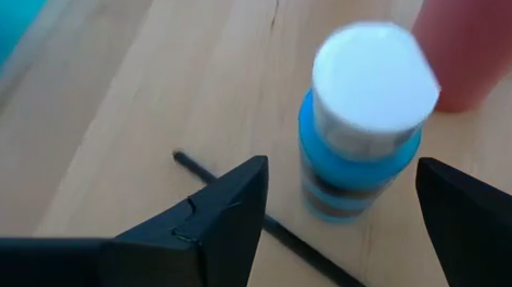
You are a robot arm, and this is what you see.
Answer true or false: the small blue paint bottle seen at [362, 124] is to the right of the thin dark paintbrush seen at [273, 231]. true
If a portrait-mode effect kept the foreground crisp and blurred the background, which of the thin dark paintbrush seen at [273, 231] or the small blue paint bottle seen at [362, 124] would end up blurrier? the thin dark paintbrush
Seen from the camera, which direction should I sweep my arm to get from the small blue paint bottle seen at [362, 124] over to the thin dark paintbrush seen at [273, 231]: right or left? left
